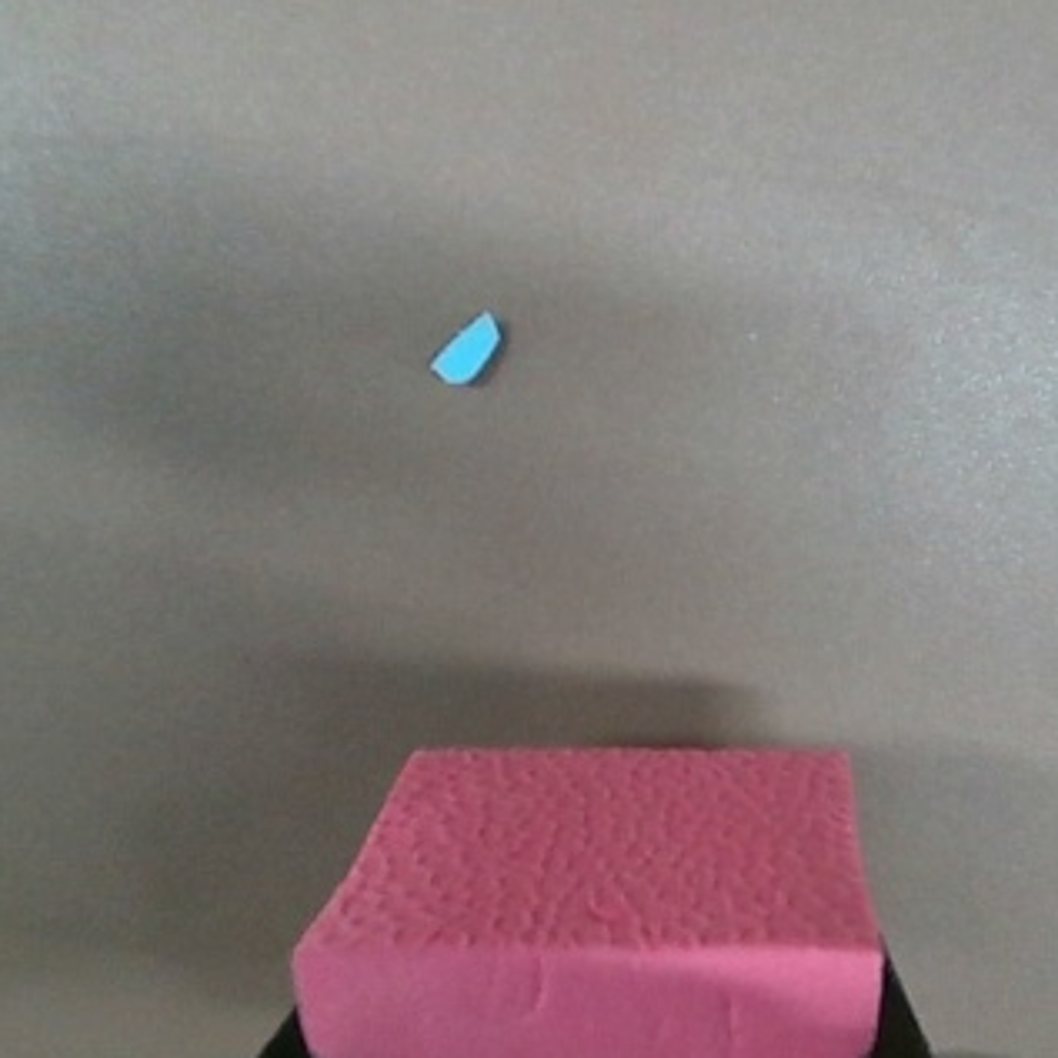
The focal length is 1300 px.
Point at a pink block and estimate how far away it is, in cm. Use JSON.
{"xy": [592, 969], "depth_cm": 12.1}
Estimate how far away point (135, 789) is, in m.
0.217
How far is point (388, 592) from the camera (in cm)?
21.2
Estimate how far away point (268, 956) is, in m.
0.220
